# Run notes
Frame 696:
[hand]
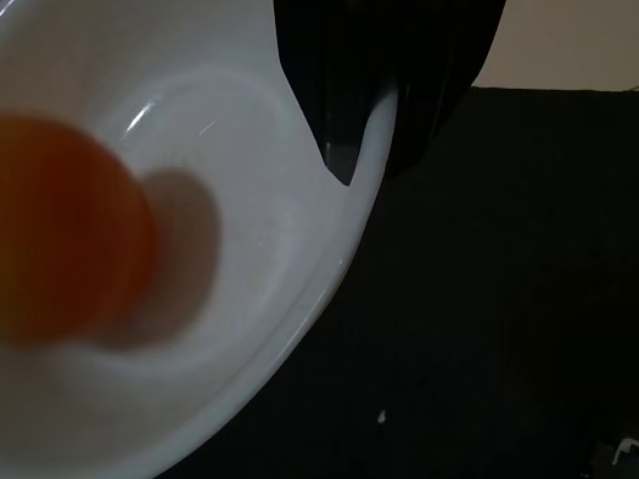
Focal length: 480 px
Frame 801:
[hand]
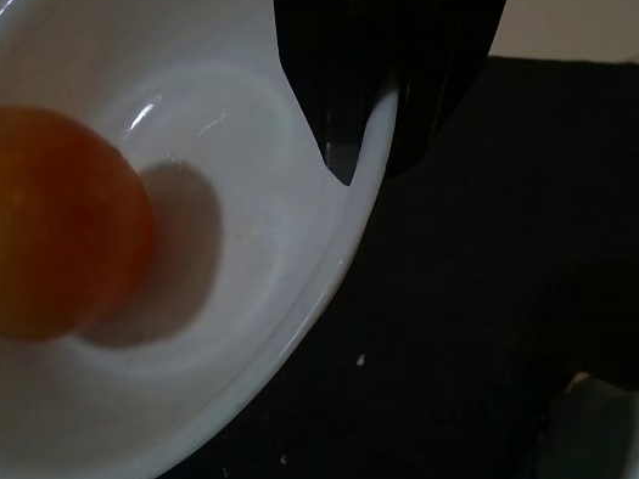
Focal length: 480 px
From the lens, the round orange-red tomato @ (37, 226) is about 11.2 cm away.
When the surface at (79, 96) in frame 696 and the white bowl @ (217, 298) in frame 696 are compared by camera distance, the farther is the surface at (79, 96) in frame 696.
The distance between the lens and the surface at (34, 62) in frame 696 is 16.6 cm.
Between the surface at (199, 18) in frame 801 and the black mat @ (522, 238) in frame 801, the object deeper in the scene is the black mat @ (522, 238) in frame 801.
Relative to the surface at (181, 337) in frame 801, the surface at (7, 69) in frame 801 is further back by 3.1 cm.
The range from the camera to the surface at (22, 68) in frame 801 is 16.5 cm.
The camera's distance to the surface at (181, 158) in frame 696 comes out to 15.5 cm.
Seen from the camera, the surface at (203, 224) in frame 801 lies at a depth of 14.2 cm.
